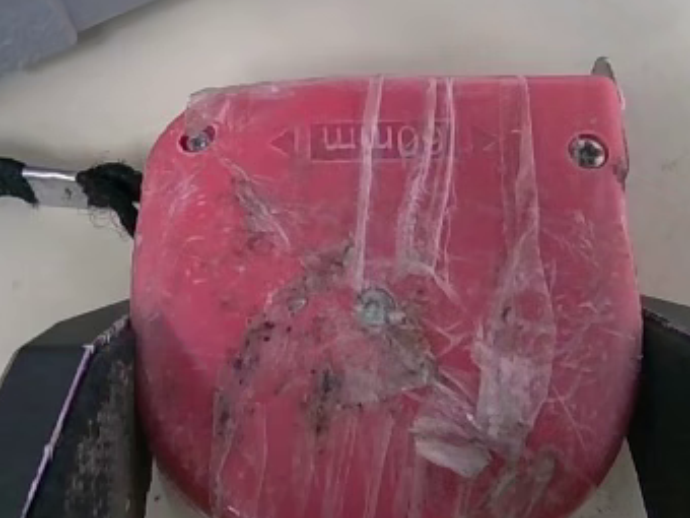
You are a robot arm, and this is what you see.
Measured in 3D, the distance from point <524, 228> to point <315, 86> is 30mm.
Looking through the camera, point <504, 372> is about 84mm away.
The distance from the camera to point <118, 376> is 82mm.
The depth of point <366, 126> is 93mm.
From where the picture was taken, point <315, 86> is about 96mm away.
